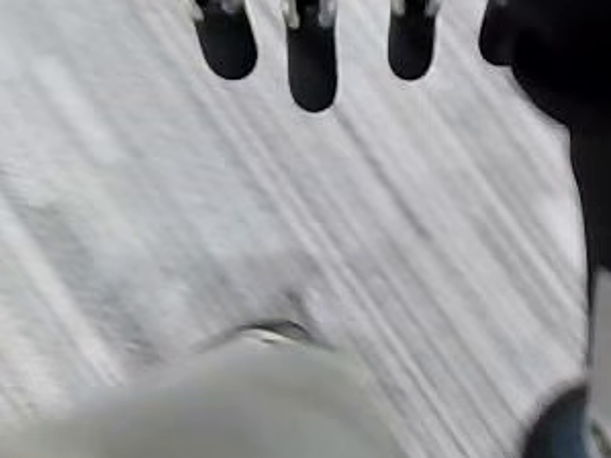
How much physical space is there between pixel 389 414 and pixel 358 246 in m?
0.148

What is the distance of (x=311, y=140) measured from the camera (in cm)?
56.6

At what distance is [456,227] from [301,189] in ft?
0.491

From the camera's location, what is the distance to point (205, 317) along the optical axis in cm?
53.1

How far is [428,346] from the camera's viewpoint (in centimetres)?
54.7

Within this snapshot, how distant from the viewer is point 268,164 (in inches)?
21.96

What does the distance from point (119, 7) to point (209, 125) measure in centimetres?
13.2

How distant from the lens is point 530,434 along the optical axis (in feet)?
1.755

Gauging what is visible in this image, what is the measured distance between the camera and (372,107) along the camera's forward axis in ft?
1.898

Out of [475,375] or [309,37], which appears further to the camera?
[475,375]

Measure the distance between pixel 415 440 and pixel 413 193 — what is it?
0.719 feet

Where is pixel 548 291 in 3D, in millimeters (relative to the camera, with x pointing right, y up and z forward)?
(232, -59, 568)

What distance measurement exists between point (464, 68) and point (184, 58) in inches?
10.53

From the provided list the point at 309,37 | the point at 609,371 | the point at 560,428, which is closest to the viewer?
the point at 609,371

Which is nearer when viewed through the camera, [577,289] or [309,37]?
[309,37]

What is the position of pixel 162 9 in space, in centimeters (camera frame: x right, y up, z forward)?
(-12.6, 19.8, 56.8)

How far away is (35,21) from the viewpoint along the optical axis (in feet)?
1.819

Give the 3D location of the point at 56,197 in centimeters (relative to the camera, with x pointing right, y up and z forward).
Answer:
(-20.2, 2.7, 53.5)

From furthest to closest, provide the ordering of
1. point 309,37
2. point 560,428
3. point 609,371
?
point 560,428 > point 309,37 > point 609,371

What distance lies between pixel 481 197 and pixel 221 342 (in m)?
0.272

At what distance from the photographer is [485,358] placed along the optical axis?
551mm

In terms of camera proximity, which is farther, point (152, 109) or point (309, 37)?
point (152, 109)

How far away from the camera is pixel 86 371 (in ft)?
1.695
